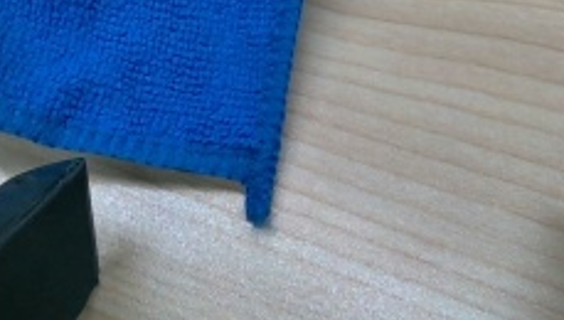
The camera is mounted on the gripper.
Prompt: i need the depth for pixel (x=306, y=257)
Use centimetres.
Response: 10.2 centimetres

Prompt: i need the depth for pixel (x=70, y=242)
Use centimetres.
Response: 7.8 centimetres

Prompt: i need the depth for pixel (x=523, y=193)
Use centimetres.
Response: 10.5 centimetres

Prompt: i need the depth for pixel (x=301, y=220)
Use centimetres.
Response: 10.5 centimetres

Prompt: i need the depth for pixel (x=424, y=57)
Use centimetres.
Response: 12.0 centimetres

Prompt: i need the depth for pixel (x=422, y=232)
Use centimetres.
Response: 10.3 centimetres

